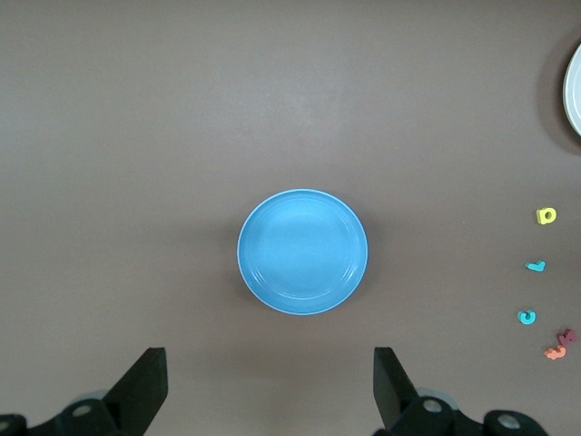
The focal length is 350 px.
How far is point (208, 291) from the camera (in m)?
0.566
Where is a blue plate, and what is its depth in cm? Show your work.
Position in the image: (301, 241)
Edges: (238, 252), (367, 252)
Size in the image = 367 − 238 = 129 px
Actual size ≈ 19.6 cm
Depth = focal length × actual size ÷ size in the image = 350 × 19.6 ÷ 129 = 53.2 cm
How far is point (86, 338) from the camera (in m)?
0.579
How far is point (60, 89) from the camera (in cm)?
51.4
